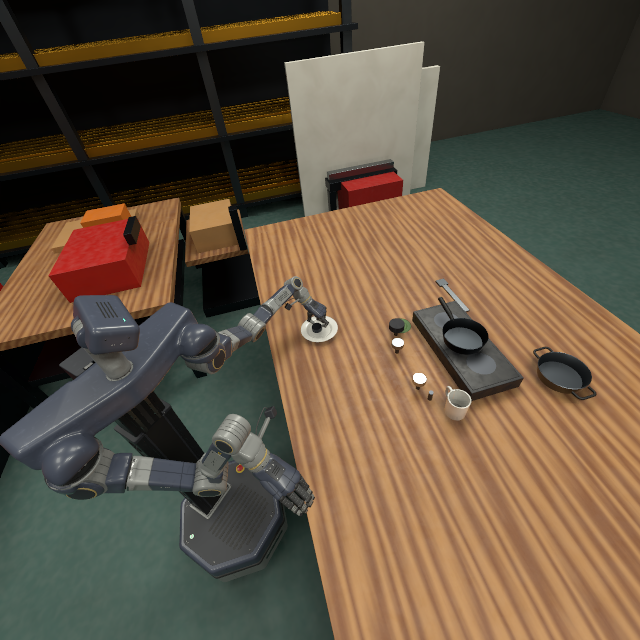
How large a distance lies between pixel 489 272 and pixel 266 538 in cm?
176.2

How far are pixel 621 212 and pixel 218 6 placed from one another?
200.10 inches

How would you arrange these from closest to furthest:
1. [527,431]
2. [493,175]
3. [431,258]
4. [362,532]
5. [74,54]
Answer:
[362,532], [527,431], [431,258], [74,54], [493,175]

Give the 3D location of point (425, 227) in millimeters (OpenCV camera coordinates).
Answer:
(698, -612, 2246)

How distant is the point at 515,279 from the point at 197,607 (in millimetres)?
2276

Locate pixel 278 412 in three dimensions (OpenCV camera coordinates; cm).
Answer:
(-28.7, 64.1, 235.1)

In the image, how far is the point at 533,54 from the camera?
214.40 inches

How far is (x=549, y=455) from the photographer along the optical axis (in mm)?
1135

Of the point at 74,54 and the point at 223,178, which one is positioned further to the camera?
the point at 223,178

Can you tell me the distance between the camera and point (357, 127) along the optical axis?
3.811 metres

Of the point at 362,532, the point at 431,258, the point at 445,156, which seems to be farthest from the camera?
the point at 445,156

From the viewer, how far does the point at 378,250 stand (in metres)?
2.102

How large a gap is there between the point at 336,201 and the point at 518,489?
3.872 m

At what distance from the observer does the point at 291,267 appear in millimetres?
2056

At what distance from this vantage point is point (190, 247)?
2.893 metres

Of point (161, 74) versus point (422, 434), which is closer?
point (422, 434)

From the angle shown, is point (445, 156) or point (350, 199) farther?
point (445, 156)

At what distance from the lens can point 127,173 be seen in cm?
470.1

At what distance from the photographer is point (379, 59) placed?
135.37 inches

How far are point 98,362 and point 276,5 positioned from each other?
4917 mm

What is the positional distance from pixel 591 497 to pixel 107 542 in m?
2.266

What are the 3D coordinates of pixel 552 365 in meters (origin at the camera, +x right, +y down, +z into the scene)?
(0.946, 0.185, 1.382)

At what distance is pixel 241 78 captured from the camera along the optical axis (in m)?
4.338
